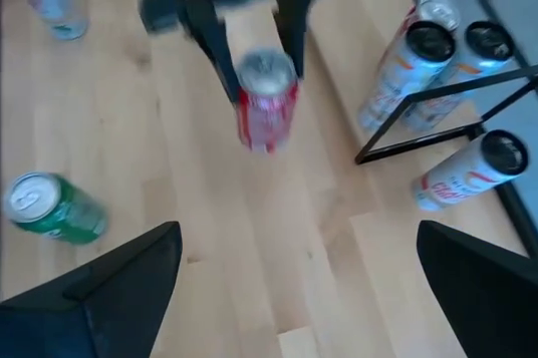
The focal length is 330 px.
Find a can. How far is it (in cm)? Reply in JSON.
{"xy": [490, 160], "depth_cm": 34.9}
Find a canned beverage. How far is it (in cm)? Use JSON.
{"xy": [48, 207], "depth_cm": 33.0}
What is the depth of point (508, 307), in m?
0.072
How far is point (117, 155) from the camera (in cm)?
48.3
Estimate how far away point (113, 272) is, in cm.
6.9
